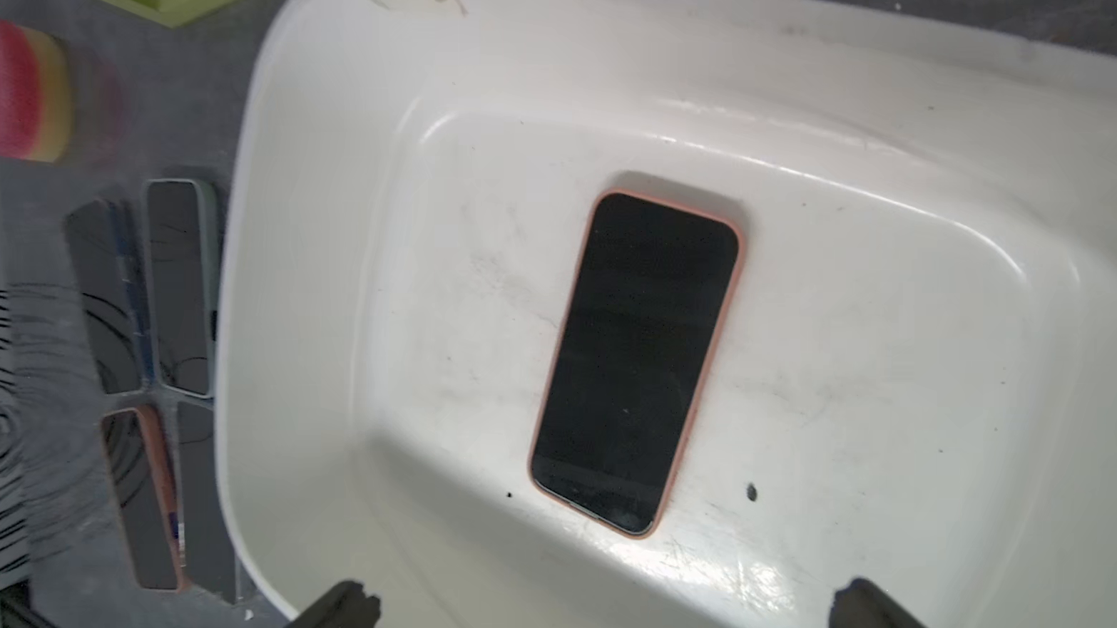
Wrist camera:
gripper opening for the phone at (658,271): 7.2 cm
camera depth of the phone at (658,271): 21.9 cm
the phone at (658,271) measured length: 14.9 cm
